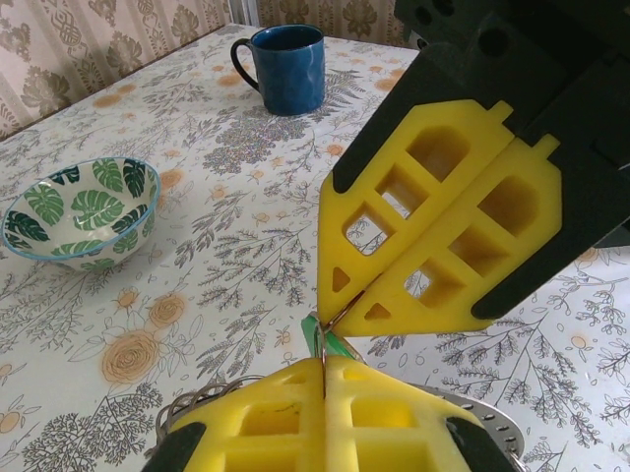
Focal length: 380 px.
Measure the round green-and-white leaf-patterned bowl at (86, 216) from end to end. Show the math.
Real span: about 12.1 cm
Endpoints: (6, 213), (154, 213)
Apparent span = 154 - 6 = 148 px
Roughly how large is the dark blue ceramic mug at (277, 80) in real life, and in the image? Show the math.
Real span: about 11.0 cm
Endpoints: (276, 27), (279, 114)
Apparent span = sqrt((279 - 276)^2 + (114 - 27)^2) = 87 px
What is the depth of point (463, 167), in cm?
8.0
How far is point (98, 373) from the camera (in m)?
0.265
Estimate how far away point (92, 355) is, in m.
0.275
